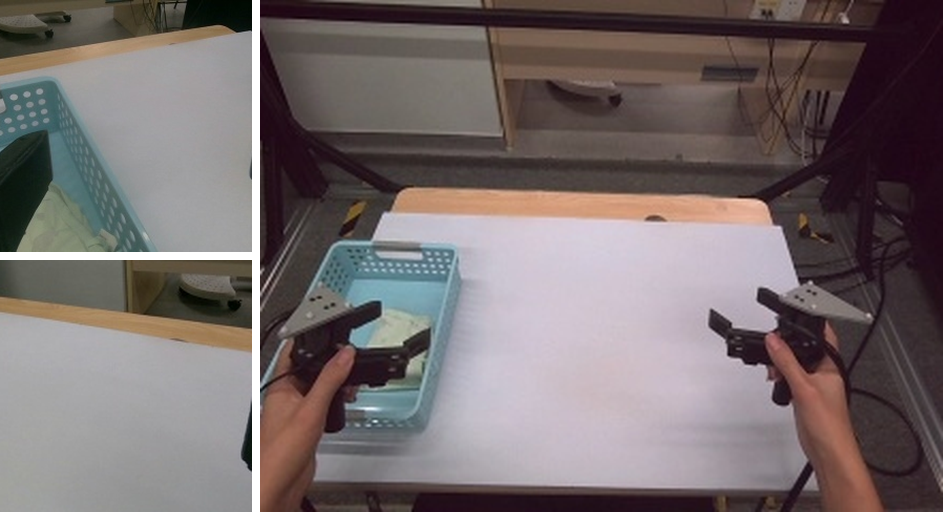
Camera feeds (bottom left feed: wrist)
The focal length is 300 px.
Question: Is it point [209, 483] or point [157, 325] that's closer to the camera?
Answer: Point [209, 483]

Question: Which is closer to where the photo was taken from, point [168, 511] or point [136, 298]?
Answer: Point [168, 511]

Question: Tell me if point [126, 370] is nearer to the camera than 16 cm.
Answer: No

